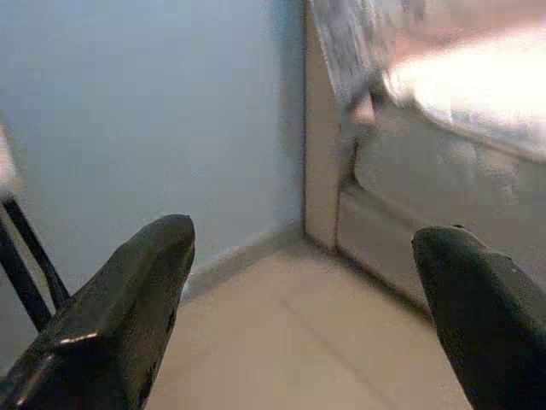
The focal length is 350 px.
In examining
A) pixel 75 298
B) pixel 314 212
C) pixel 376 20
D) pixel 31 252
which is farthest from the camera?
pixel 314 212

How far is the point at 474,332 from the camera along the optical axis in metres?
0.072

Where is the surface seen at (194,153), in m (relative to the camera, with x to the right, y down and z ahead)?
(-0.196, -0.124, 0.828)

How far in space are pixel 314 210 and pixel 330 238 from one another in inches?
3.91

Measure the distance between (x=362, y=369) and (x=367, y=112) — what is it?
605 mm

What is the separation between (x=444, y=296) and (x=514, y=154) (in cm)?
65.6

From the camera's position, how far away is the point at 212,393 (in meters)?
0.796

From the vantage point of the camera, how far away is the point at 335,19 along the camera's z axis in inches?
29.53

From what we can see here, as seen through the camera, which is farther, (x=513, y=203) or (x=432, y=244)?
(x=513, y=203)

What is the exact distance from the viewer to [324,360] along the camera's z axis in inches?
33.27

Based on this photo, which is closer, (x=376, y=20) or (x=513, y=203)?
(x=513, y=203)

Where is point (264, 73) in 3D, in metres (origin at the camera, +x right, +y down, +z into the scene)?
(-0.029, -0.327, 0.859)

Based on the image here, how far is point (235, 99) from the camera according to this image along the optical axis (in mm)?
838

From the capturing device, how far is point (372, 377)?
812 millimetres

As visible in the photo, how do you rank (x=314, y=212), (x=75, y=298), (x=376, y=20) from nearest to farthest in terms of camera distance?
(x=75, y=298)
(x=376, y=20)
(x=314, y=212)

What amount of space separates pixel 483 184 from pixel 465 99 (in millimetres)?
176

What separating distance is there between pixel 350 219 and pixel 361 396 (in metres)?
0.440

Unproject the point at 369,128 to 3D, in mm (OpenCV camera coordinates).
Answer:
(220, -182, 824)

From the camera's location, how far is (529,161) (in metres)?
0.591

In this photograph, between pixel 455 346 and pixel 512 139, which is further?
pixel 512 139

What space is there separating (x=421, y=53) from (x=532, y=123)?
1.370ft

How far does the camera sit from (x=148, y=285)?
0.226 ft

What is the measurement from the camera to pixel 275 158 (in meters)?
0.983
